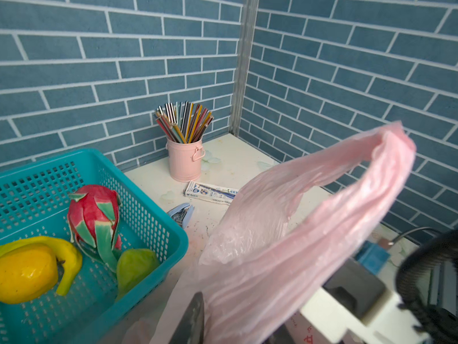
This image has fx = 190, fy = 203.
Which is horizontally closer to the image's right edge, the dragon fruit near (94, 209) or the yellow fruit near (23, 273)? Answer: the dragon fruit
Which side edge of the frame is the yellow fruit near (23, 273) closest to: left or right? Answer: left
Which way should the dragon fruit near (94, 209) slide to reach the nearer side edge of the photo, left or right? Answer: left
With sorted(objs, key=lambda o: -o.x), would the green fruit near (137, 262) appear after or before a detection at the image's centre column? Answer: after
